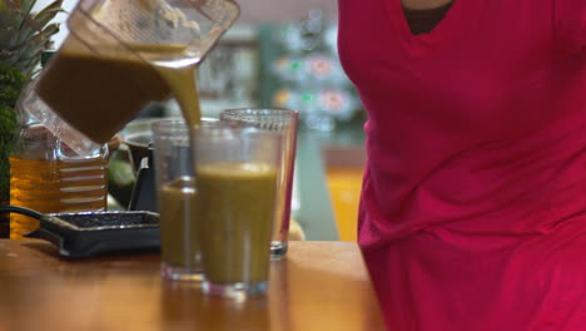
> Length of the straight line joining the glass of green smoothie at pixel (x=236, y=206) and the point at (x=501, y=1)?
Roughly 0.38m.
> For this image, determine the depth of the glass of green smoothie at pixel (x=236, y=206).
1.14m, roughly.
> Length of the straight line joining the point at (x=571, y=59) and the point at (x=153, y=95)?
They're about 0.43m apart.
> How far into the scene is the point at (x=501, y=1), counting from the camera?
Close to 1.33m.
